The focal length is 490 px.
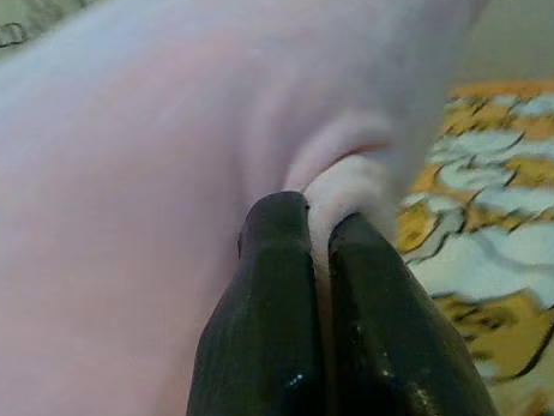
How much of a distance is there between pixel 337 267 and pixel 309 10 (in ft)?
0.371

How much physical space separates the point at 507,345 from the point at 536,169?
0.348 m

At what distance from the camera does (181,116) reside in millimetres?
117

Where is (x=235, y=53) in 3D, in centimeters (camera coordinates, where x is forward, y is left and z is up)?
(13.4, 1.2, 4.3)

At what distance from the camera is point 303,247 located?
76mm

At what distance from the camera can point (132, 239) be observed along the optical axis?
0.100 meters

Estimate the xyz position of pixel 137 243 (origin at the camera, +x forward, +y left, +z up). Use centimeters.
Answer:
(9.9, 2.8, -0.7)

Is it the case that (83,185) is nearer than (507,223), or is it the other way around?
(83,185)

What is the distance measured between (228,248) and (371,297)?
39 millimetres

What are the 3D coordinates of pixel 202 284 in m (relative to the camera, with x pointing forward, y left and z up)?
(0.093, 0.014, -0.014)

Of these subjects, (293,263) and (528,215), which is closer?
(293,263)

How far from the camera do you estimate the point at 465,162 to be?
2.389ft

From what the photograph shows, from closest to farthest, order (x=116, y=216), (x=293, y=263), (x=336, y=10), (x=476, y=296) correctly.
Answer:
(x=293, y=263), (x=116, y=216), (x=336, y=10), (x=476, y=296)

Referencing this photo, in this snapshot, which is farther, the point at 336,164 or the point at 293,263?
the point at 336,164

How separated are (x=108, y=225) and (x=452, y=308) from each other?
0.408 m

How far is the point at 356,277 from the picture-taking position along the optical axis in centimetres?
6.9

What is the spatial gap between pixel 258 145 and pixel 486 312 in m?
0.390

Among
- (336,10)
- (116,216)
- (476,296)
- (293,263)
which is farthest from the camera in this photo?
(476,296)

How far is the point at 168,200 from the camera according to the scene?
0.343 ft

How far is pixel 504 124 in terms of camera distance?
0.822m

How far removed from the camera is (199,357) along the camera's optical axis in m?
0.067

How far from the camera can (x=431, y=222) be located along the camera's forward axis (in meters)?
0.583
